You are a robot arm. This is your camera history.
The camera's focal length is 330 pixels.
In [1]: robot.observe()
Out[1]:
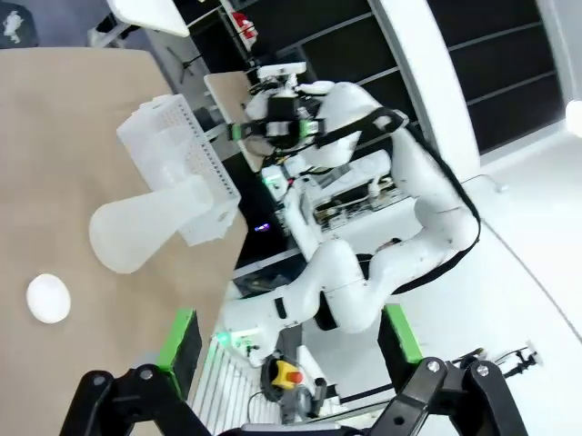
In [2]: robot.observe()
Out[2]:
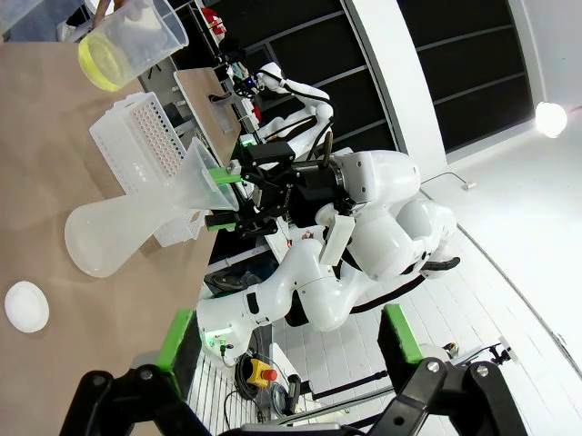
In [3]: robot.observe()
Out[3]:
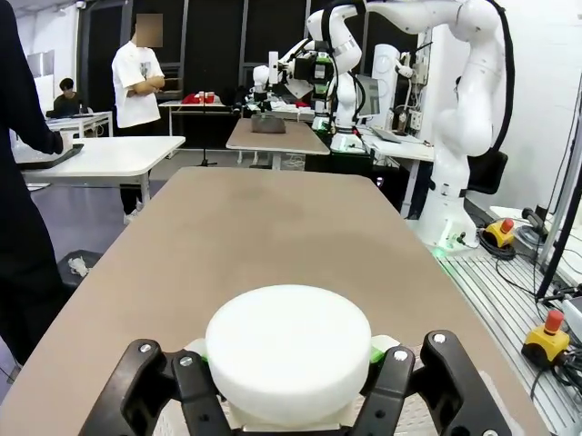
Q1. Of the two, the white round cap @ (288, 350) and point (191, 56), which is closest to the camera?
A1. The white round cap @ (288, 350)

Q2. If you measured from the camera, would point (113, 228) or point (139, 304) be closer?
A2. Point (139, 304)

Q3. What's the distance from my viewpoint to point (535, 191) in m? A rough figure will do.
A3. 2.4 meters

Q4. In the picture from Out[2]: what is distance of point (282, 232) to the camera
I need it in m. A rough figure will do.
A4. 2.4 meters

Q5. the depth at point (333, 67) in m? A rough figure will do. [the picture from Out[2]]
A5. 4.5 meters

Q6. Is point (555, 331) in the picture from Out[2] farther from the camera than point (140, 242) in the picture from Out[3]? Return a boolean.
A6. True

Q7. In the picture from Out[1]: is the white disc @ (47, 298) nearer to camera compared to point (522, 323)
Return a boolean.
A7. True

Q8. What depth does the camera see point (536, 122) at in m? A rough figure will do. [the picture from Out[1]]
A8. 4.4 meters

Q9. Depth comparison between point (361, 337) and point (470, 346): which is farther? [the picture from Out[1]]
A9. Point (361, 337)

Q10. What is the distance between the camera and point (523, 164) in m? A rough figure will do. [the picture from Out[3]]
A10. 2.6 meters

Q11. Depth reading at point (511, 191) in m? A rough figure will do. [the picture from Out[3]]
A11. 2.7 meters

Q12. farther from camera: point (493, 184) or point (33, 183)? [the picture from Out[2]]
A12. Point (493, 184)

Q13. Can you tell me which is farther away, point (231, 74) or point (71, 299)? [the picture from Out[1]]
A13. Point (231, 74)

